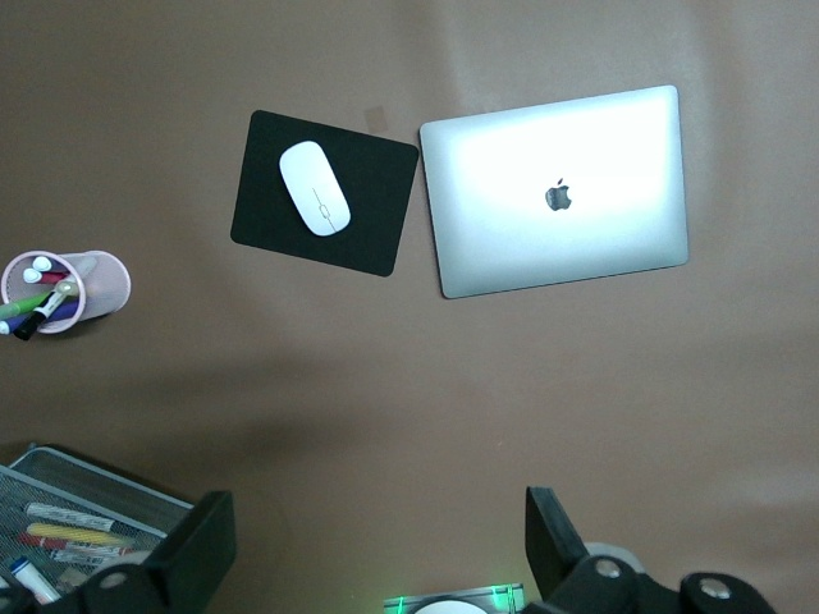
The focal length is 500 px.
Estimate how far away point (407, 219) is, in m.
0.61
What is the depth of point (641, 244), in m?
0.60
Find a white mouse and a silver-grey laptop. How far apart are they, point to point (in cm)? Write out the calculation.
White mouse: pixel (314, 188), depth ~ 58.1 cm
Silver-grey laptop: pixel (556, 192), depth ~ 59.3 cm
Difference across the image ~ 28.7 cm
Depth difference = 59.3 - 58.1 = 1.2 cm
Straight-line distance = sqrt(difference across the image**2 + depth difference**2) = sqrt(28.7**2 + 1.2**2) = 28.7 cm
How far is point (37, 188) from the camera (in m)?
0.61
